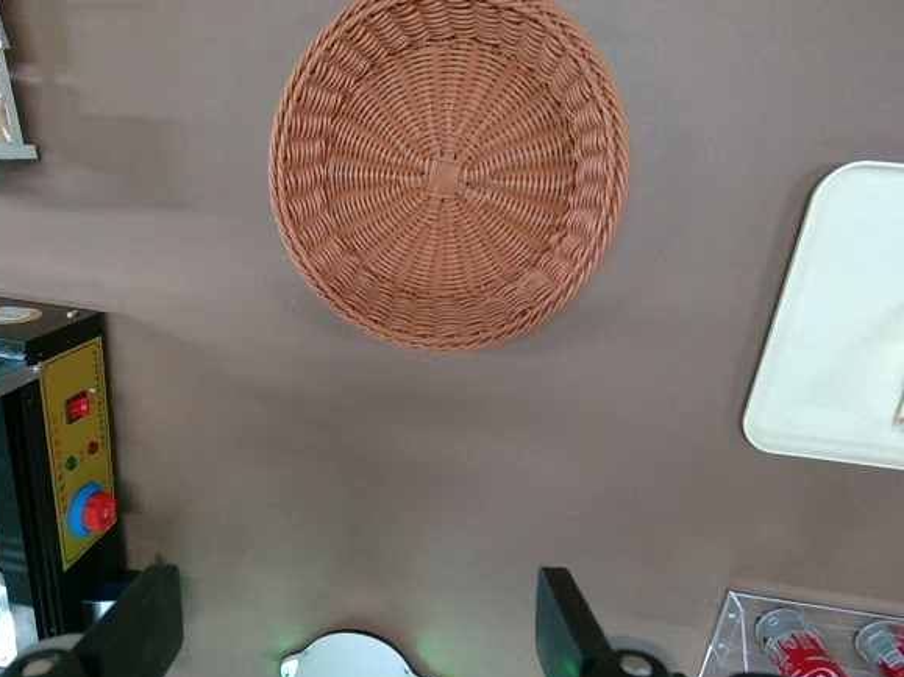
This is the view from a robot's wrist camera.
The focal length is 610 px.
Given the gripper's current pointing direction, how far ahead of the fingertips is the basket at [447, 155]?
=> 39.9 cm
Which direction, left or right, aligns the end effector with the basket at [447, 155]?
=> right
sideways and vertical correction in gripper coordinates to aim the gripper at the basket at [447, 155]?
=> right: 4.8 cm; up: 18.7 cm
